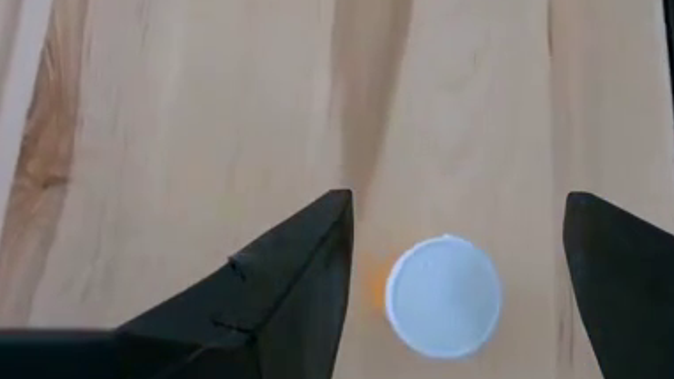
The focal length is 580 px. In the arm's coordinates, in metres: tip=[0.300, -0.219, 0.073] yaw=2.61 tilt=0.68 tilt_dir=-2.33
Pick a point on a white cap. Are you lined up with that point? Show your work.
White cap: at (443, 298)
Going straight down, the gripper lands at: (441, 234)
Offset right in the picture ≈ 0.000 m
Offset up in the picture ≈ -0.014 m
Picture right, in the arm's axes = (cos(yaw), sin(yaw)) = (cos(2.61), sin(2.61)) = (-0.862, 0.507)
Picture up, in the arm's axes = (-sin(yaw), cos(yaw)) = (-0.507, -0.862)
Move = offset right × picture right + offset up × picture up = 0.000 × (-0.862, 0.507) + (-0.014) × (-0.507, -0.862) = (0.007, 0.012) m
Target = tip + move = (0.300, -0.219) + (0.007, 0.012) = (0.307, -0.207) m
Distance to move = √(0.007² + 0.012²) = 0.014 m
Lined up (within 0.02 m)? 0.014 < 0.02, so yes
